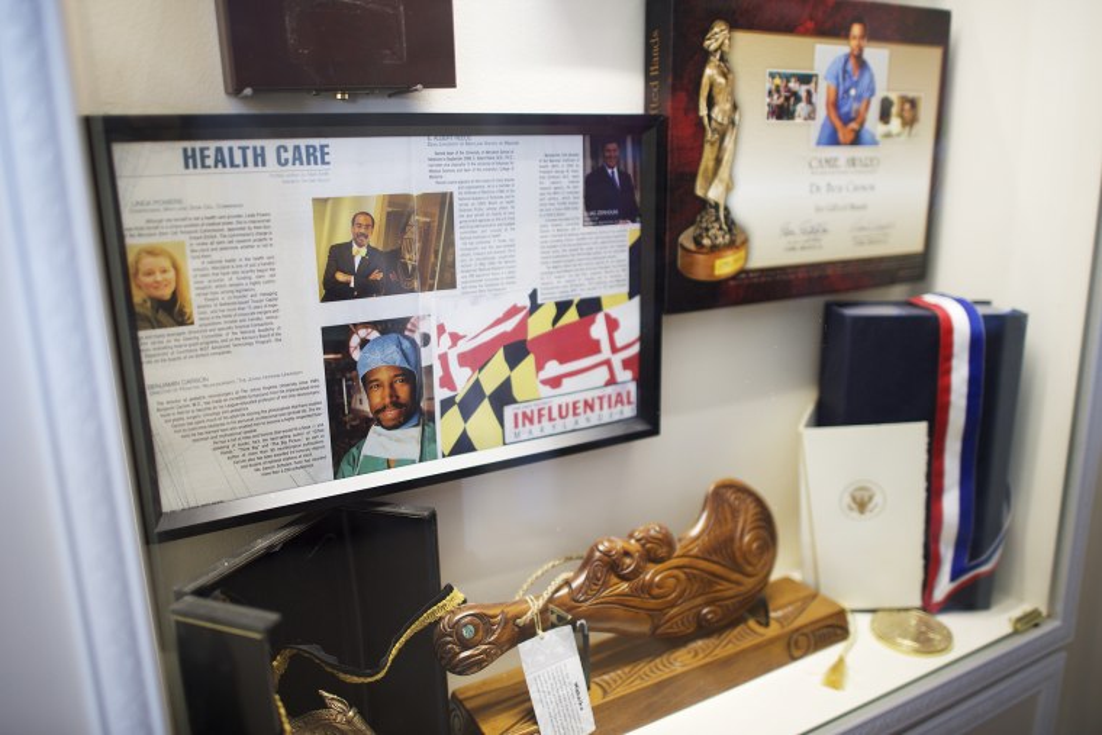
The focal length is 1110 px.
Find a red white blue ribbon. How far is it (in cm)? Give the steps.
Position in the image: (954, 454)
Opposite edges: (937, 611), (957, 300)
Size in pixels = √((957 − 937)² + (611 − 300)²) = 312 px
Actual size ≈ 29.8 cm
Depth = focal length × actual size / size in pixels = 1110 × 29.8 / 312 = 106.0 cm
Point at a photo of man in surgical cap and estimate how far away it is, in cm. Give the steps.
Position in the image: (390, 409)
Opposite edges: (386, 468), (396, 334)
Size in pixels = √((396 − 386)² + (468 − 334)²) = 134 px
Actual size ≈ 10.5 cm
Depth = focal length × actual size / size in pixels = 1110 × 10.5 / 134 = 87.0 cm
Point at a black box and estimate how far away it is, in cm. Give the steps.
Position in the image: (906, 392)
Opposite edges: (840, 302), (1005, 516)
Size in pixels = √((1005 − 840)² + (516 − 302)²) = 270 px
Actual size ≈ 25.7 cm
Depth = focal length × actual size / size in pixels = 1110 × 25.7 / 270 = 105.7 cm
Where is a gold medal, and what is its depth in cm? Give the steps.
Position in the image: (912, 632)
Opposite edges: (873, 622), (951, 642)
Size in pixels = √((951 − 873)² + (642 − 622)²) = 81 px
Actual size ≈ 7.7 cm
Depth = focal length × actual size / size in pixels = 1110 × 7.7 / 81 = 105.5 cm
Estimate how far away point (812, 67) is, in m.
1.006
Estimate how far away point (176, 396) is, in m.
0.780
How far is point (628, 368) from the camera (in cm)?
96.7
